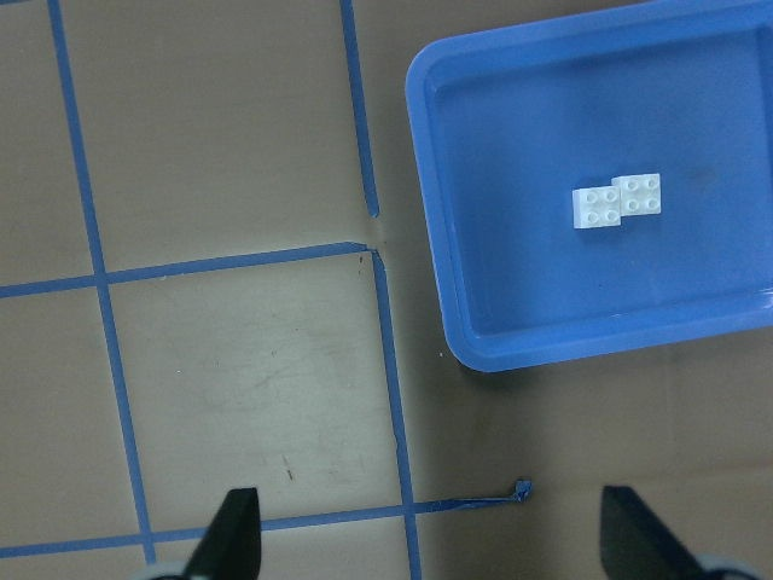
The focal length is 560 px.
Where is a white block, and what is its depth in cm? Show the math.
Position in the image: (597, 204)
Opposite edges: (574, 207), (620, 207)
Span in pixels = 620 − 574 = 46 px
Real span ≈ 3.6 cm
Depth = focal length × real span ÷ span in pixels = 560 × 3.6 ÷ 46 = 43.8 cm
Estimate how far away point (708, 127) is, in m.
0.464
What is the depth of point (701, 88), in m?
0.460
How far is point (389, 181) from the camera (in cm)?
47.2
